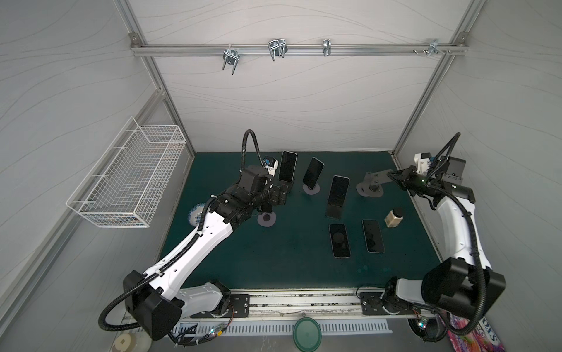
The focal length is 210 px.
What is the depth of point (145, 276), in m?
0.403
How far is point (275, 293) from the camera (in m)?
0.784
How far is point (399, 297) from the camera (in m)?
0.640
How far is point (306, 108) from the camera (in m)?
1.038
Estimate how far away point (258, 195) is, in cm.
56.6
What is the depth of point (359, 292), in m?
0.777
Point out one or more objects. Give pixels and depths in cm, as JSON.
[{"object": "centre cracked phone", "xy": [337, 231], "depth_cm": 93.9}, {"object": "white wire basket", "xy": [127, 188], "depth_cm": 69.5}, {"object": "black stand", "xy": [331, 212], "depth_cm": 101.1}, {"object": "green round lid", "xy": [307, 331], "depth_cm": 61.9}, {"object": "grey round stand", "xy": [266, 219], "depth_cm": 97.8}]
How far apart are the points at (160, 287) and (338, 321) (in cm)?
60.3
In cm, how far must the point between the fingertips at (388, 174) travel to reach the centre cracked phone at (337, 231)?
32.8
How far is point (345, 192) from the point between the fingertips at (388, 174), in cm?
20.0
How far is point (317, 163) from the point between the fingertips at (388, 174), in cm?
30.2
